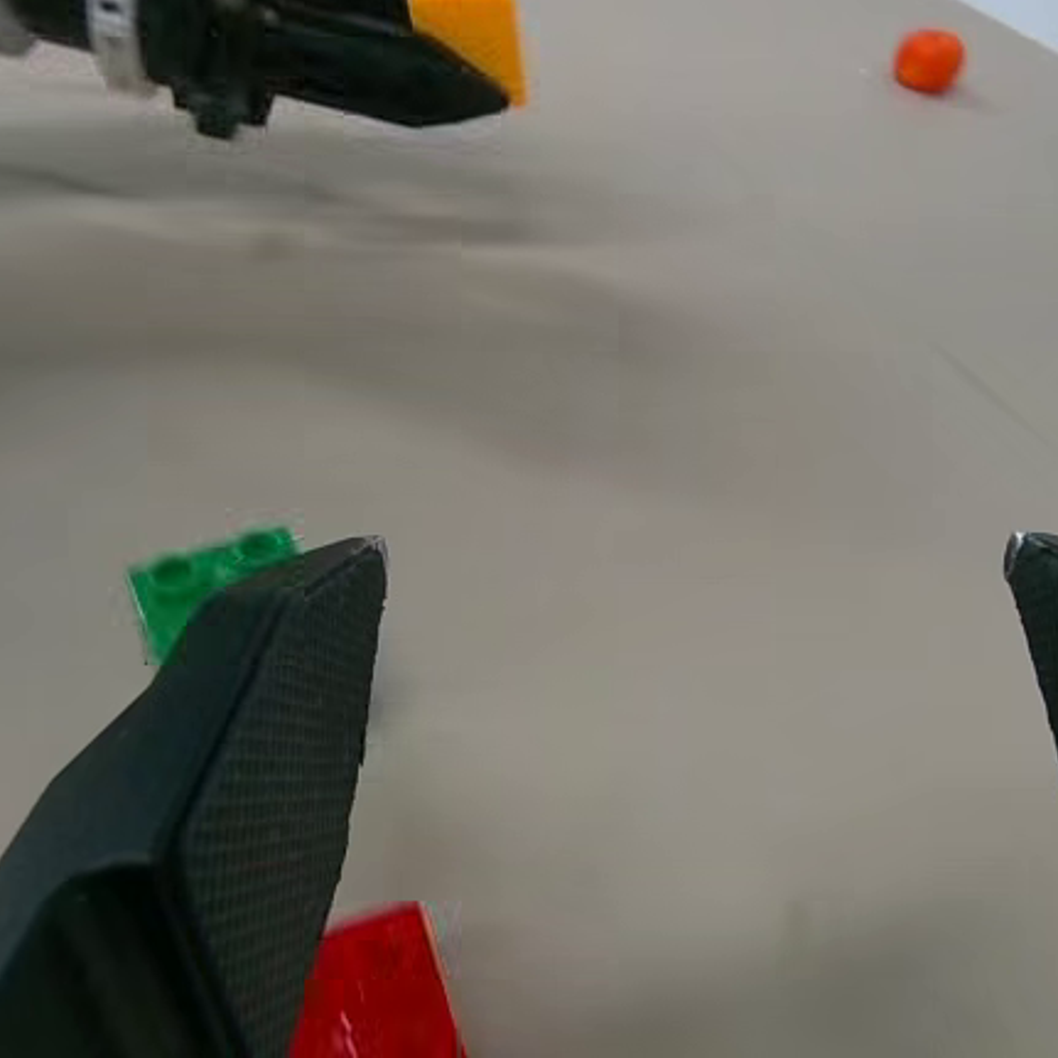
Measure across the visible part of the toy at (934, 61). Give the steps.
Actual size ≈ 3.7 cm
Edge pixels: (900, 50), (958, 70)
Size in the image = √((958 - 900)² + (70 - 50)²) = 61 px
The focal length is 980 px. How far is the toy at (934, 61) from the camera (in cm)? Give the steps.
Depth = focal length · actual size / size in the image = 980 · 3.7 / 61 = 59.4 cm
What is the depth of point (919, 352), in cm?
35.1
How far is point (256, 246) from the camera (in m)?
0.324
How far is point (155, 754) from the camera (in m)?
0.062
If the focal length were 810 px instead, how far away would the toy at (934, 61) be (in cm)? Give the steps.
Depth = focal length · actual size / size in the image = 810 · 3.7 / 61 = 49.1 cm
